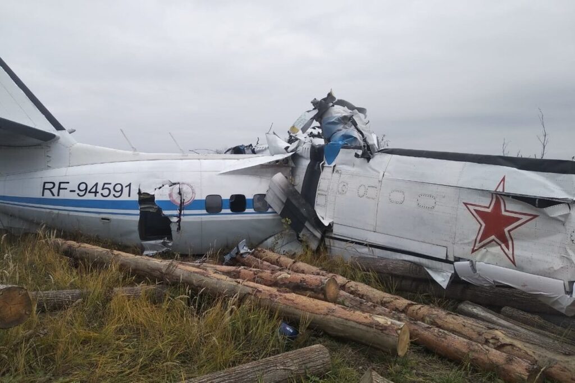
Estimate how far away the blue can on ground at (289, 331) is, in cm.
463.3
